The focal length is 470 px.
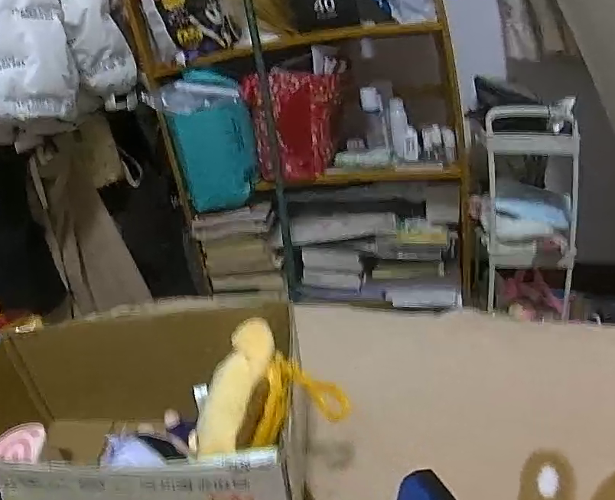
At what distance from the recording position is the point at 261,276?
47.03 inches

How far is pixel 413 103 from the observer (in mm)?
1191

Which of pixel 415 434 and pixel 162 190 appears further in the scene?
pixel 162 190

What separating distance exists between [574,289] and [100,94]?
1.408m

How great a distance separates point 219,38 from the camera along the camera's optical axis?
3.424ft

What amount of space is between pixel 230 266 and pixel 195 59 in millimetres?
524

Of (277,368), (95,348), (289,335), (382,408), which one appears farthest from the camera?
(382,408)

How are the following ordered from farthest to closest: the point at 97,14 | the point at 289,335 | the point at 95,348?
the point at 97,14 → the point at 95,348 → the point at 289,335

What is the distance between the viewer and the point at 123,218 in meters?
1.172

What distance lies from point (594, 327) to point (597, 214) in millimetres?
964

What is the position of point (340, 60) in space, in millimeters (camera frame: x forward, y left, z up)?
(1050, -95, 445)

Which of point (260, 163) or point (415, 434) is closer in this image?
point (415, 434)

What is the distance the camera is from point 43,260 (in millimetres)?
1043

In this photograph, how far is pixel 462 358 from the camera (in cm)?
43.0

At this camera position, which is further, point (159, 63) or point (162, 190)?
point (162, 190)

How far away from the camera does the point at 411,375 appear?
0.418m

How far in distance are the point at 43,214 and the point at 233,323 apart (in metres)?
0.913

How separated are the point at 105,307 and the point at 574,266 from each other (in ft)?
4.543

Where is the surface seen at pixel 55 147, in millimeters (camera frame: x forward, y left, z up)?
(1005, 584, 270)

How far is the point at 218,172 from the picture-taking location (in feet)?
3.524

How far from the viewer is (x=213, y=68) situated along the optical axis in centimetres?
104.5

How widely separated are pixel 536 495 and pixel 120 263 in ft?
3.596

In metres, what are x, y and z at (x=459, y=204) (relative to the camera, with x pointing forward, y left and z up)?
(1.106, -0.370, 0.118)
